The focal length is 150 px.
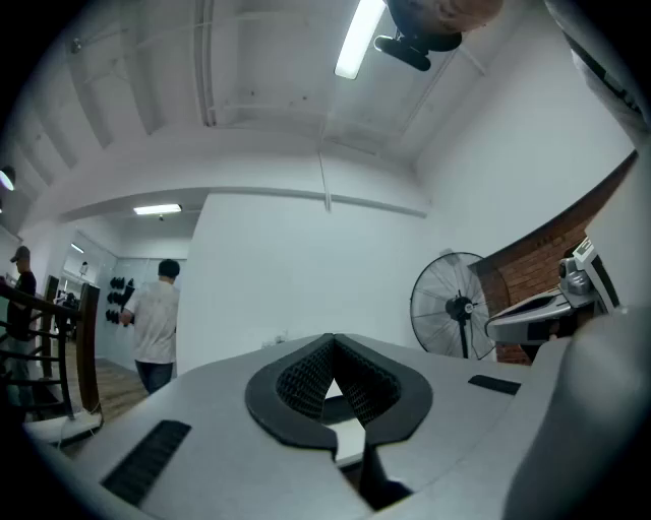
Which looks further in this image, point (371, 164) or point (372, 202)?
point (371, 164)

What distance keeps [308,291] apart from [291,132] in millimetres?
2060

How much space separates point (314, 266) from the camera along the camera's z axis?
108.4cm

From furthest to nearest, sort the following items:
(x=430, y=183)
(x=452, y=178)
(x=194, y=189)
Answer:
(x=430, y=183), (x=452, y=178), (x=194, y=189)

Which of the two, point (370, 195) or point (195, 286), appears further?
point (370, 195)

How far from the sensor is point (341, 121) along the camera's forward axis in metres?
1.550

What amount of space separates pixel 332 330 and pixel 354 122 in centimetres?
231.9

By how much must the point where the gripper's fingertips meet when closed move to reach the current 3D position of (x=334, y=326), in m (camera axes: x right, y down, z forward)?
(0.029, 0.381, 0.834)

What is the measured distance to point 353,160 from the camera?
1.690 m

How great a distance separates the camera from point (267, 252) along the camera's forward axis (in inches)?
41.01

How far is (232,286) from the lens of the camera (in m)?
0.888

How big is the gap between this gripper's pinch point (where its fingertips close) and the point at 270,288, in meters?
0.930

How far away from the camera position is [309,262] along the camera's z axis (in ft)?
3.573

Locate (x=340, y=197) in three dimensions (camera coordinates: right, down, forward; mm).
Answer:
(110, -583, 1381)

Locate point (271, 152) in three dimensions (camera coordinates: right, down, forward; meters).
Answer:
(-0.625, -1.166, 1.422)

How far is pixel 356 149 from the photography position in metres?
1.842

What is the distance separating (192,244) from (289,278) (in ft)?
2.576

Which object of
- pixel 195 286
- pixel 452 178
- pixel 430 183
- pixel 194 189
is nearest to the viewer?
pixel 195 286

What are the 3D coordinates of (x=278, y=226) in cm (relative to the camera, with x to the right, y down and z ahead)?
(-38.9, -25.3, 114.5)

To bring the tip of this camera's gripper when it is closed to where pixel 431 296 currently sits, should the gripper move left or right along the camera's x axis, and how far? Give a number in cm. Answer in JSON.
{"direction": "right", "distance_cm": 72.7}

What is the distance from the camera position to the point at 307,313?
3.089 feet

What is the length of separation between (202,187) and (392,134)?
233.9cm

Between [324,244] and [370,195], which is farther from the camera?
[370,195]

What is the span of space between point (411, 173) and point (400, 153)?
340mm

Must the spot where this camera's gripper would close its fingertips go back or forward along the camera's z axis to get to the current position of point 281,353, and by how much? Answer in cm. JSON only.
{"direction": "back", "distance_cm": 3.4}

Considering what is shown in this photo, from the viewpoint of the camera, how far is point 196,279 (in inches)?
32.94

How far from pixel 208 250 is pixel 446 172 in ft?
8.559
